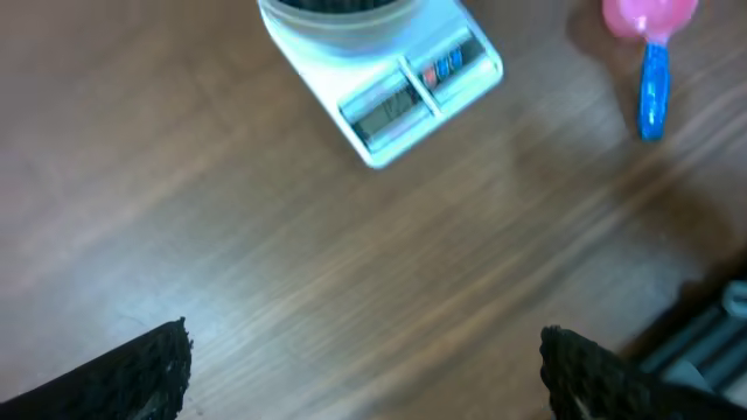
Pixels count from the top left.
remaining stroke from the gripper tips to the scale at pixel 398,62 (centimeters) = 27.9
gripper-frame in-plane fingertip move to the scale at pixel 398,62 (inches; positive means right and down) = +0.8, -1.7
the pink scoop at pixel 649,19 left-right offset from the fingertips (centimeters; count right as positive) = +24.0
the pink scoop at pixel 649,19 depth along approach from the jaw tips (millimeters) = 299
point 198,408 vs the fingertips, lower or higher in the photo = lower
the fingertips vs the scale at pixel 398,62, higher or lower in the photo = lower
